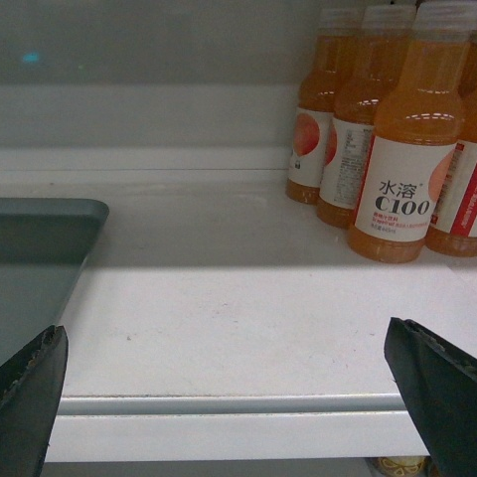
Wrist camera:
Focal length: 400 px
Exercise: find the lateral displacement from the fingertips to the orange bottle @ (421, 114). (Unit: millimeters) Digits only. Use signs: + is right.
166
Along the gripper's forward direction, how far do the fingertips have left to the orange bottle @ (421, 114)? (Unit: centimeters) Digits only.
23.9
